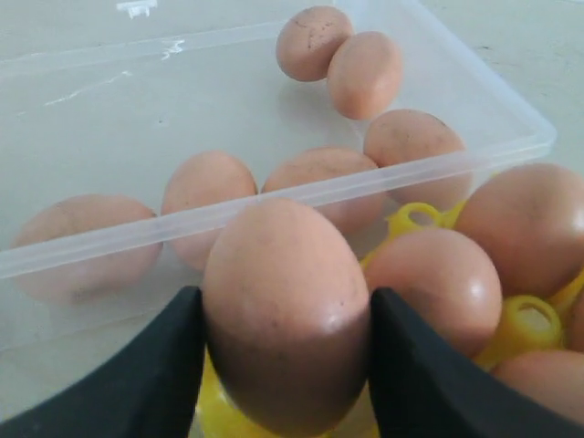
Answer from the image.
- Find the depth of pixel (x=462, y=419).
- 6.4 centimetres or so.
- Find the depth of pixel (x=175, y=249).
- 16.2 centimetres or so.
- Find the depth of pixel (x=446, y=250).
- 12.2 centimetres or so.
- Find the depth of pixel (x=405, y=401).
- 8.9 centimetres or so.
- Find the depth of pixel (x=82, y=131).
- 28.0 centimetres or so.
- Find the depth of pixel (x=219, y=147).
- 26.9 centimetres or so.
